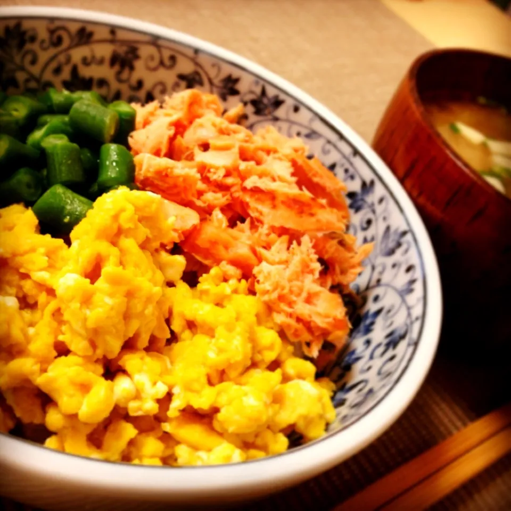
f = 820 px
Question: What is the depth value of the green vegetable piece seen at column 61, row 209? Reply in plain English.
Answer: About 9.4 inches from the camera.

